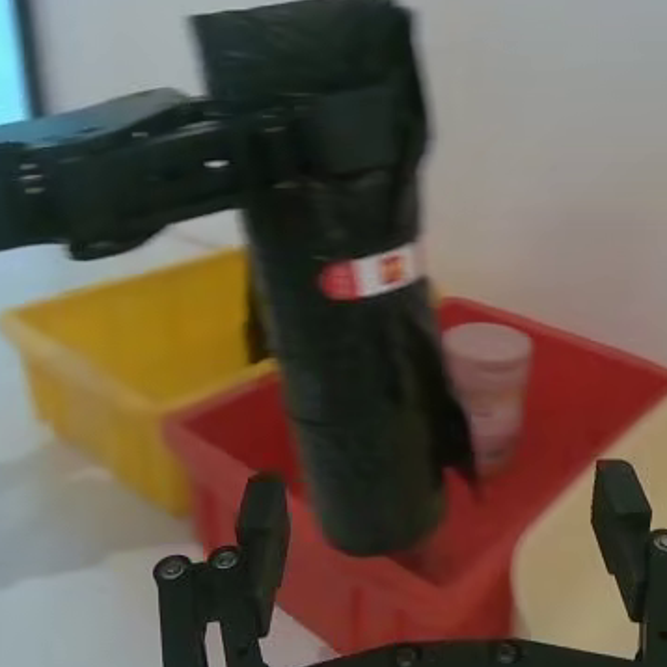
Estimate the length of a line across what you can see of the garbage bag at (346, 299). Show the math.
Real size ≈ 15.2 cm
Edge pixels: (299, 2), (387, 552)
Apparent size = √((387 − 299)² + (552 − 2)²) = 557 px
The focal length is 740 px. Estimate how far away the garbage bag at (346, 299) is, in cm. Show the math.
Depth = focal length × real size / apparent size = 740 × 15.2 / 557 = 20.2 cm
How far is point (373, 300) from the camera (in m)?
0.191
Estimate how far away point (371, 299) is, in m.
0.191
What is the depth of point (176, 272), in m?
0.511
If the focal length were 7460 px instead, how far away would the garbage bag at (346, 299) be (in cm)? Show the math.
Depth = focal length × real size / apparent size = 7460 × 15.2 / 557 = 203.6 cm
